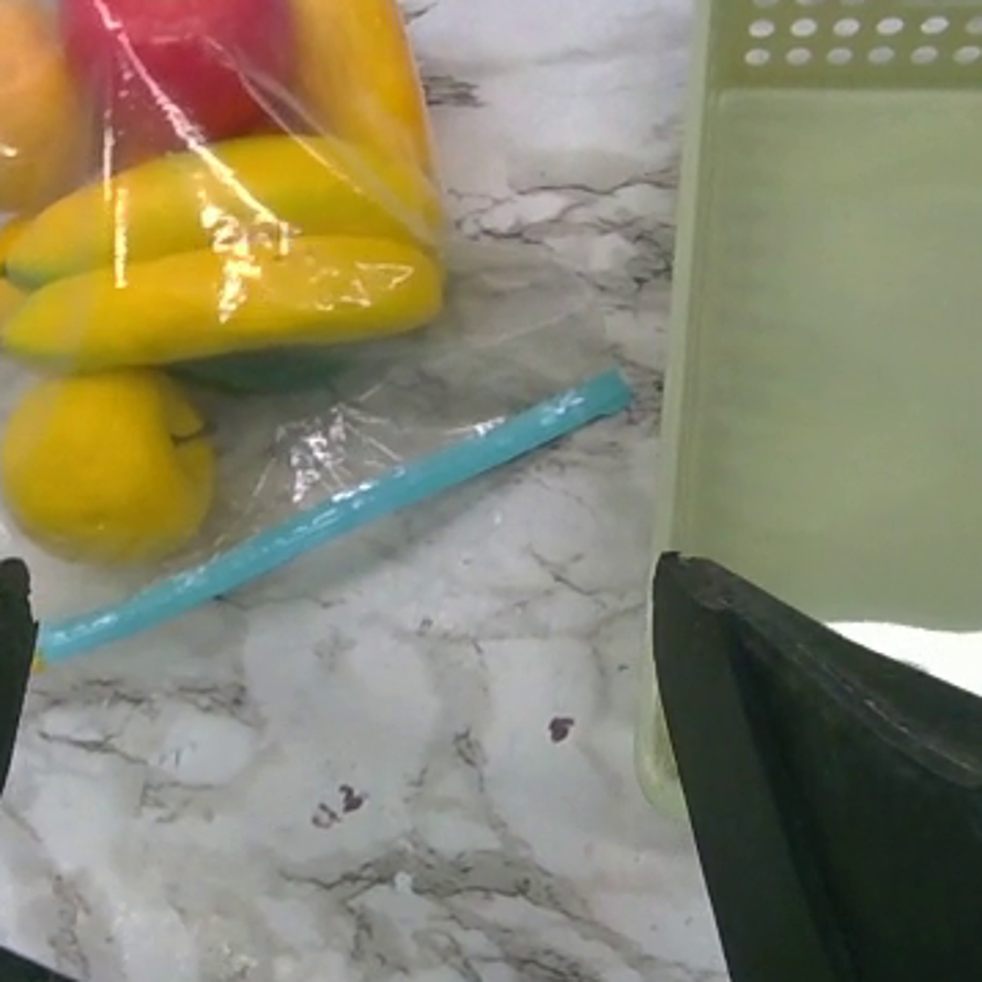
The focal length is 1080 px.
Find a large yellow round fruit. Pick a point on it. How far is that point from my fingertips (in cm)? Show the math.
Where the fingertips would meet: at (347, 590), depth: about 14.9 cm
Large yellow round fruit: at (102, 456), depth: about 36.5 cm
Ahead = object depth - fingertip depth = 36.5 - 14.9 = 21.6 cm
Right of the fingertips: about -9.1 cm
Down from the fingertips: about -1.7 cm
Straight-line distance = sqrt(ahead^2 + right^2 + down^2) = sqrt(21.6^2 + (-9.1)^2 + (-1.7)^2) = 23.5 cm
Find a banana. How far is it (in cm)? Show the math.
Location: (316, 289)
Edge pixels: (1, 328), (443, 275)
Size in the image = sqrt((443 - 1)^2 + (328 - 275)^2) = 445 px
Actual size: about 15.5 cm
Depth = focal length * actual size / size in the image = 1080 * 15.5 / 445 = 37.6 cm
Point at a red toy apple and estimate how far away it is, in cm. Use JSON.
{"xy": [176, 23], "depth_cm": 32.8}
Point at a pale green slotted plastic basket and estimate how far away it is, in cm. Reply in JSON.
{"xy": [964, 407], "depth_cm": 37.5}
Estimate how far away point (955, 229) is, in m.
0.393
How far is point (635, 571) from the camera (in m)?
0.385
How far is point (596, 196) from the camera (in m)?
0.431
